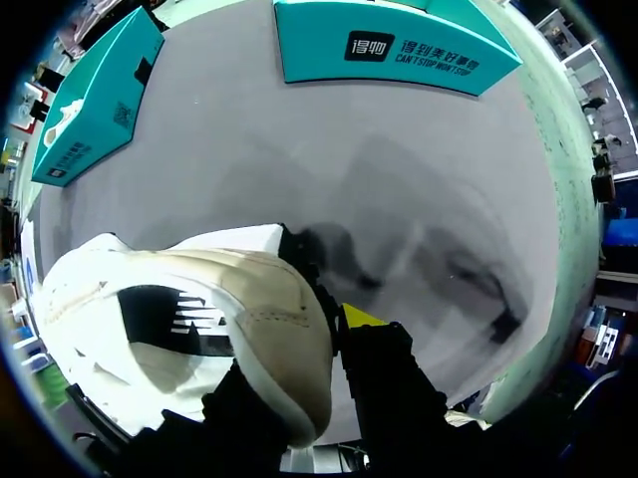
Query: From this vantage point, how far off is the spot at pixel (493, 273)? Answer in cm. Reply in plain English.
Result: Maybe 26 centimetres.
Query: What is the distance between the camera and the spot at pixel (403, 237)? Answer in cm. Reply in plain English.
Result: Around 25 centimetres.
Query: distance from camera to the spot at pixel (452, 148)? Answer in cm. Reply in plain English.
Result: Maybe 26 centimetres.
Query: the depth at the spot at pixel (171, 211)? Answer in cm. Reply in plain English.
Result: 24 centimetres from the camera.
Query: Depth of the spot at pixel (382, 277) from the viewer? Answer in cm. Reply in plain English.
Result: Roughly 25 centimetres.
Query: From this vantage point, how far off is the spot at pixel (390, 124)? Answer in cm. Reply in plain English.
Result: I'd say 26 centimetres.
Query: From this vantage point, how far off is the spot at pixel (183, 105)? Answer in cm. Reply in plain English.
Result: The spot at pixel (183, 105) sits about 24 centimetres away.
